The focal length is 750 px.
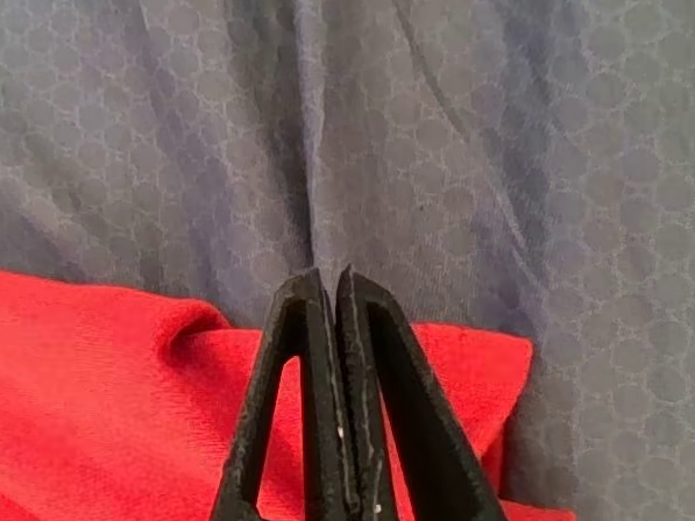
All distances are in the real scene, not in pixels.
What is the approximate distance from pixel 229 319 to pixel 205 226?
0.024m

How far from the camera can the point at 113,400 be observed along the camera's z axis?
14.8 centimetres

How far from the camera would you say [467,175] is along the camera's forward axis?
160mm

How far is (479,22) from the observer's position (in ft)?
0.527

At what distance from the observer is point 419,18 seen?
16.1 cm

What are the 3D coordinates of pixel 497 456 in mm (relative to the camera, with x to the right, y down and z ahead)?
(31, 41, 156)

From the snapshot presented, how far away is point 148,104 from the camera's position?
0.565 ft

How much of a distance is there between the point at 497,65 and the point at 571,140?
0.074 ft

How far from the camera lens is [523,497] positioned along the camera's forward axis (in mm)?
156

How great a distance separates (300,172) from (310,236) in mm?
14

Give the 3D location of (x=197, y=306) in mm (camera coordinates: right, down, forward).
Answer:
(-31, 9, 150)

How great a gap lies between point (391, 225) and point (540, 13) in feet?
0.166

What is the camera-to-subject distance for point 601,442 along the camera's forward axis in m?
0.152

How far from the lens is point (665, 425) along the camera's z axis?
0.495 ft

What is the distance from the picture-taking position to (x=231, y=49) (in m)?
0.165

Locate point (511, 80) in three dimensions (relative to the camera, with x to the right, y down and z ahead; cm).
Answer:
(3.3, -3.6, 16.0)

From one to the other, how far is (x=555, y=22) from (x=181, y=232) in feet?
0.295

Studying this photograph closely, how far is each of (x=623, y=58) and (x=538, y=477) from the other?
8.3cm
